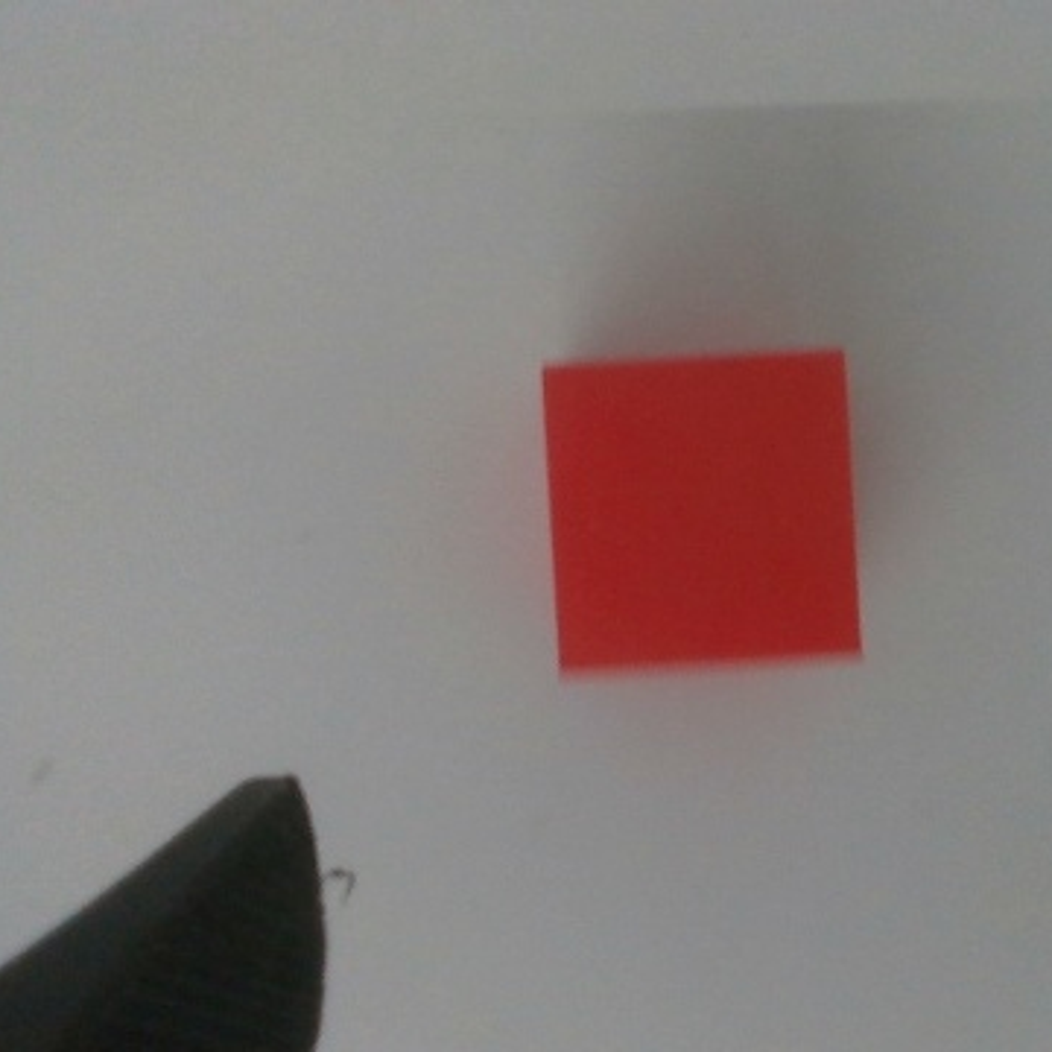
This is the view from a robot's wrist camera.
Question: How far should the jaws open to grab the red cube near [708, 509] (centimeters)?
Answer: 4.8 cm

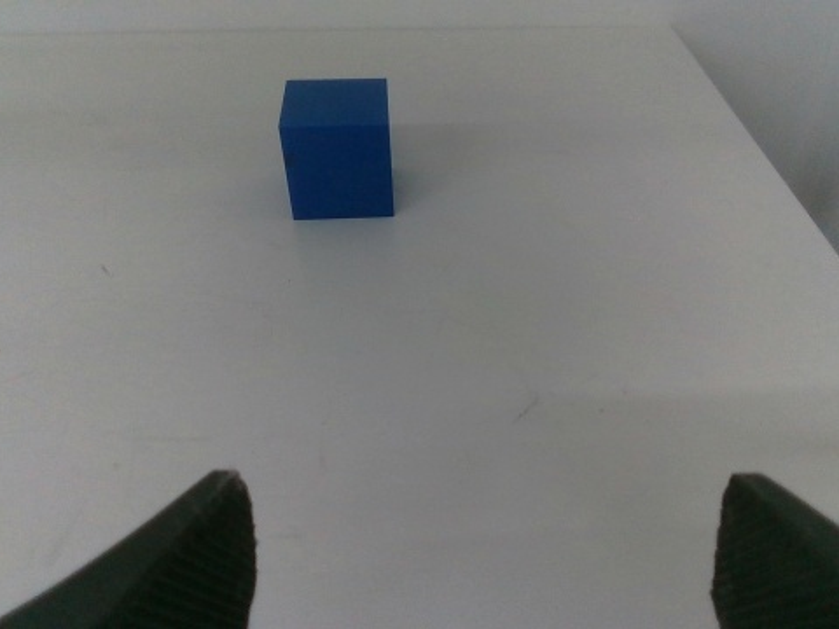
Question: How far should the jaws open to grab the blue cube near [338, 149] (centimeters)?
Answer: 5.1 cm

